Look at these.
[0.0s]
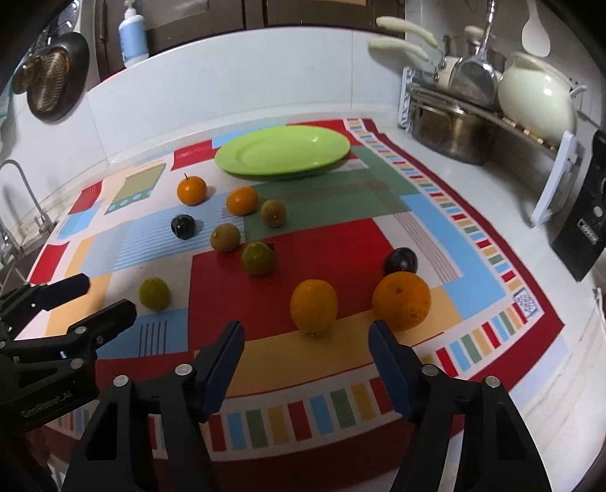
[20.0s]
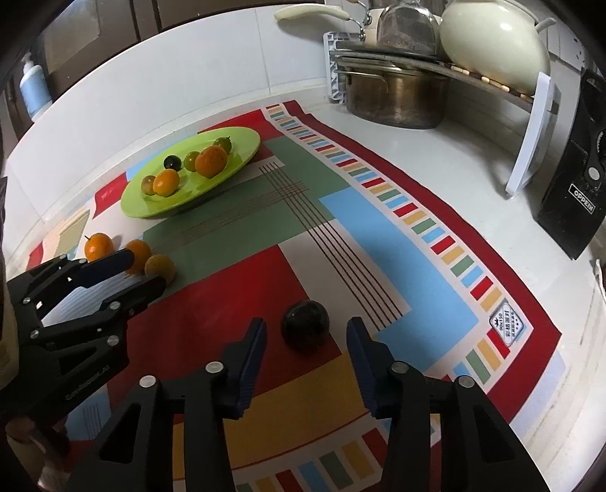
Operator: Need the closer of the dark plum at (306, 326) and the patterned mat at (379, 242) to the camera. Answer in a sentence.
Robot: The dark plum is in front.
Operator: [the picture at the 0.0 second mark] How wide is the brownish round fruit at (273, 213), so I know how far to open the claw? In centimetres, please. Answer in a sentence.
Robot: I'd put it at 2.6 centimetres.
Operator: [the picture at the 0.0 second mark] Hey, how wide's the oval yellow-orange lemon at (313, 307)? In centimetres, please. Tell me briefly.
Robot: 3.0 centimetres or so.
